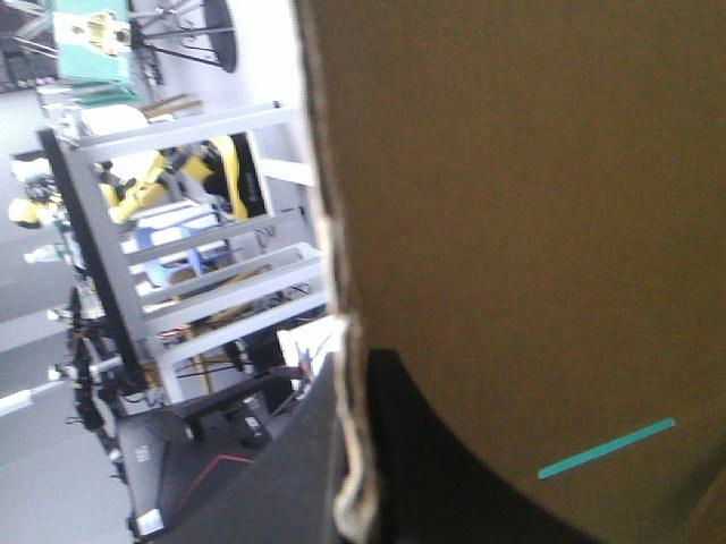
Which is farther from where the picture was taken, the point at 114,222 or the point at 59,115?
the point at 59,115

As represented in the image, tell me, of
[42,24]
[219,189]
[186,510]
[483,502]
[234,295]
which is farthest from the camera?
[219,189]

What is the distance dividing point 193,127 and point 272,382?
89.0 cm

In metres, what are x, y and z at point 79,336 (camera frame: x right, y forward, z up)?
(-0.936, 1.902, -0.309)

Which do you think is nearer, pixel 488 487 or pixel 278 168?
pixel 488 487

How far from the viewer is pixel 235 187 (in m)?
3.170

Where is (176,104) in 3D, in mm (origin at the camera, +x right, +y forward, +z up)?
(-1228, 3804, 943)

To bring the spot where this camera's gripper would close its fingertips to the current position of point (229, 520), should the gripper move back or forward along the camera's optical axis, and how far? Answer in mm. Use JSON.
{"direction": "back", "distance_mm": 58}

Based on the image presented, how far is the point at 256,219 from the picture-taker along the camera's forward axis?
9.833ft

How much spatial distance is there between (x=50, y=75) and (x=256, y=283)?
167.8cm

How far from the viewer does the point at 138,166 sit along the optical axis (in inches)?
123.22

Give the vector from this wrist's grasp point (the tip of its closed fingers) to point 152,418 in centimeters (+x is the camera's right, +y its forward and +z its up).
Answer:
(-57.1, 144.4, -45.3)

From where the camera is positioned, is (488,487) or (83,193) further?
(83,193)

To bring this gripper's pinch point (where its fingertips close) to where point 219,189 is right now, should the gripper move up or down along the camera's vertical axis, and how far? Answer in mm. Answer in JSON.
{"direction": "up", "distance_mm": 353}

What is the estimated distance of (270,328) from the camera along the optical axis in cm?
207.9

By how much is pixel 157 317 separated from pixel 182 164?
1.432 metres

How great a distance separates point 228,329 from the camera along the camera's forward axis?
1921mm

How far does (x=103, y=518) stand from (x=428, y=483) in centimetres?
358.3

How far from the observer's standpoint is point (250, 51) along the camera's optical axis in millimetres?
2797

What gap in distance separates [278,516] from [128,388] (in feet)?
6.283

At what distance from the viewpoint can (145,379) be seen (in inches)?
70.71

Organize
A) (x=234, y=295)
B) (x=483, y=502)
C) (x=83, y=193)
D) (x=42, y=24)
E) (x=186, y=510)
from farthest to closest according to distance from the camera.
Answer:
(x=42, y=24), (x=234, y=295), (x=83, y=193), (x=186, y=510), (x=483, y=502)

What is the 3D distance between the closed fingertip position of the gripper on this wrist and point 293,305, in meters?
1.987

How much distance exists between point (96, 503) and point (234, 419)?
7.276 feet

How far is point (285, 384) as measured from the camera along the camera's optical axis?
1625mm

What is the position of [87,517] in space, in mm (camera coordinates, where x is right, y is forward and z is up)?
(-1456, 3051, -1474)

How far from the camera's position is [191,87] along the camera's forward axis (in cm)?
371.7
